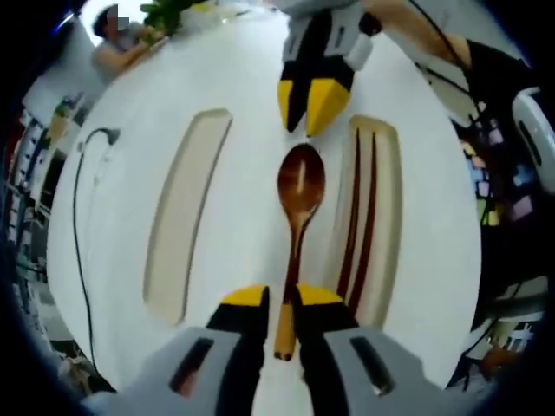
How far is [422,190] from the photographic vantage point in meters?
0.144

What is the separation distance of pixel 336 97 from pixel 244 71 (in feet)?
0.651

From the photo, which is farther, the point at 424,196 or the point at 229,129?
the point at 229,129

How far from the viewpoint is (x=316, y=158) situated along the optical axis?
0.146 metres

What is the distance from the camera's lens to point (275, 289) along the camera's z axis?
5.24 inches

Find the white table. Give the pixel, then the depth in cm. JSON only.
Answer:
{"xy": [243, 79], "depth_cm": 21.7}

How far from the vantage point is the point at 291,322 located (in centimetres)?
11.5

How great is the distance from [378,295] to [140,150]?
13.39 inches

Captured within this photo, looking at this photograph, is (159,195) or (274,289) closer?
(274,289)

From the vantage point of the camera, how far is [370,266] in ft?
0.422

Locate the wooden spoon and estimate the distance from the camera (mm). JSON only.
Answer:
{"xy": [297, 227], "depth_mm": 140}

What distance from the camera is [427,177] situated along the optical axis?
0.147 meters

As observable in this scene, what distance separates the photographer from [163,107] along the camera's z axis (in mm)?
224

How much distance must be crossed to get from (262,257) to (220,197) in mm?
67

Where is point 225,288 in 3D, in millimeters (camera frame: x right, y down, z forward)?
(-49, 69, 136)

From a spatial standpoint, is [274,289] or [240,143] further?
[240,143]

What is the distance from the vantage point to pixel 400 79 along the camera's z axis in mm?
199

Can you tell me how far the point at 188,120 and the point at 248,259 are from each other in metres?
0.197

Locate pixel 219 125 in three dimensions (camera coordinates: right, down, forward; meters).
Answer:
(-0.074, -0.095, 0.189)

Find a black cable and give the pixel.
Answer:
[77, 234]
